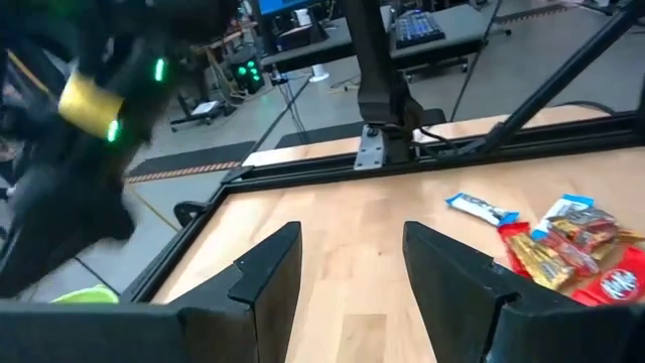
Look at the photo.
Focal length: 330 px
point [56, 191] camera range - 18.6 centimetres
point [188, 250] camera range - 56.8 centimetres
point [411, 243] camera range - 10.3 centimetres
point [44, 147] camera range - 21.4 centimetres
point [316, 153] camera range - 72.4 centimetres
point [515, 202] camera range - 45.1 centimetres
